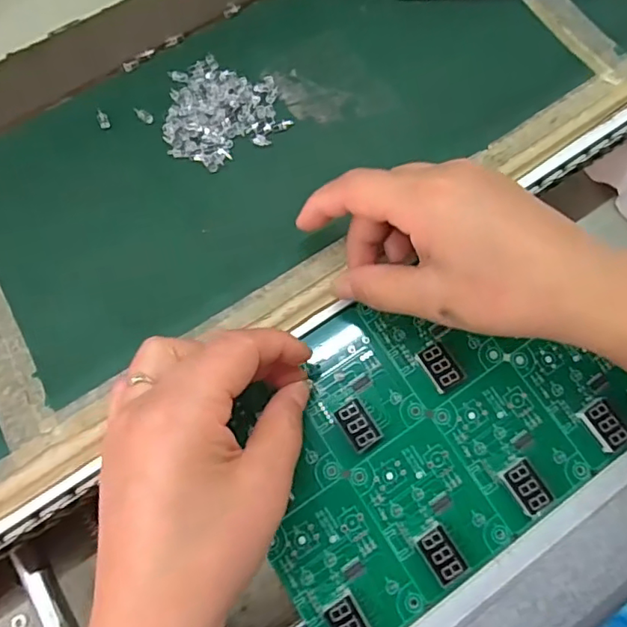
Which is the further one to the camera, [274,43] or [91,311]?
[274,43]

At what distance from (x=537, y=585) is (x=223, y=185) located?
0.255 metres

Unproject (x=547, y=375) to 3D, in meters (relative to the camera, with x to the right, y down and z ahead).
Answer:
(0.124, 0.032, 0.287)

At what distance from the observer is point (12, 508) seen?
11.23 inches

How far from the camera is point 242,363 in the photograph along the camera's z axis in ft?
0.749

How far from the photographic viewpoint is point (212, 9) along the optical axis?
0.332m

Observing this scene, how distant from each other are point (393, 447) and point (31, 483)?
0.175m

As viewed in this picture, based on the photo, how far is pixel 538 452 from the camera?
27.9 cm

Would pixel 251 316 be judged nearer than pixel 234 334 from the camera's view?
No

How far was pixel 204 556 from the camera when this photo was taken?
0.202 metres

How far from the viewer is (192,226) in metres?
0.305

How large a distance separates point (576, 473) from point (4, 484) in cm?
27.7

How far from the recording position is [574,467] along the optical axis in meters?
0.277

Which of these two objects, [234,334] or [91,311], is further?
[91,311]

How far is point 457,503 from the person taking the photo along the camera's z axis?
276 mm

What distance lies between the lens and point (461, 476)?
279 millimetres

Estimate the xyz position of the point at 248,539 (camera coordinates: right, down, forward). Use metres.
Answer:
(-0.023, 0.083, 0.215)

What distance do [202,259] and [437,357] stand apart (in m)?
0.135

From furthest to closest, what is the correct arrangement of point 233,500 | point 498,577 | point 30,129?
point 30,129, point 498,577, point 233,500

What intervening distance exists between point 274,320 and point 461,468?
0.120m

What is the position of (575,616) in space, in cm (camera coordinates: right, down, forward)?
(11.9, 13.6, 25.4)

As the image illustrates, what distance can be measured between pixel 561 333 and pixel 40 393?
247mm

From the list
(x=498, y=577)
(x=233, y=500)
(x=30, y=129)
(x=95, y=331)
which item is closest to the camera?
(x=233, y=500)
